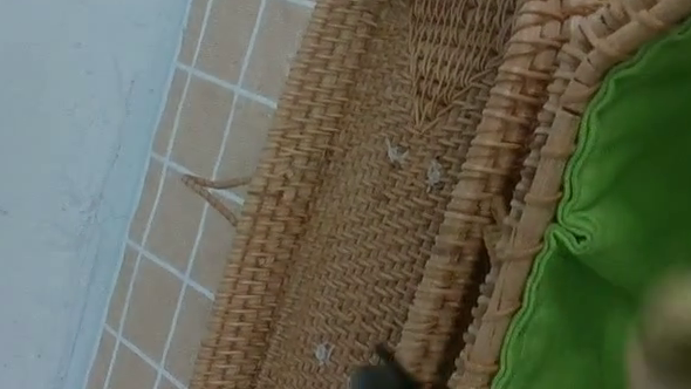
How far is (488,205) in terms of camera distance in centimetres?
25.4

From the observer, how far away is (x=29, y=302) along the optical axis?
0.508 meters

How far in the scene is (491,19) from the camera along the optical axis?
35.2 centimetres

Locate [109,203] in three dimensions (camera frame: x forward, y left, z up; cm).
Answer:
(52.4, 11.9, -0.4)

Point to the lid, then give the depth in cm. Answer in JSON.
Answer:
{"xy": [398, 129], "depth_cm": 38.7}

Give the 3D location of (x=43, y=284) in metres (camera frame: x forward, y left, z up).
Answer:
(0.511, 0.148, -0.044)

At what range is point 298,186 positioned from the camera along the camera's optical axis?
410 mm

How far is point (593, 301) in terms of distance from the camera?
242 millimetres

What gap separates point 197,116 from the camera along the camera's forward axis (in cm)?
51.2

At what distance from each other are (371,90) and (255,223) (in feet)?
0.226

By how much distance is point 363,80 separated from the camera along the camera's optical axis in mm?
401

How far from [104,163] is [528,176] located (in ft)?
1.056

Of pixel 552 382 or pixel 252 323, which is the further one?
pixel 252 323

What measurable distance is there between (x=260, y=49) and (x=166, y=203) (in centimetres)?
9.0

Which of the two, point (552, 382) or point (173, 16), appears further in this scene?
point (173, 16)

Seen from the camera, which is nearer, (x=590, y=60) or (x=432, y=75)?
(x=590, y=60)

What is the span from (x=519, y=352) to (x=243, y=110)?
0.910 feet

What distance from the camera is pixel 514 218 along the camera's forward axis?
0.237m
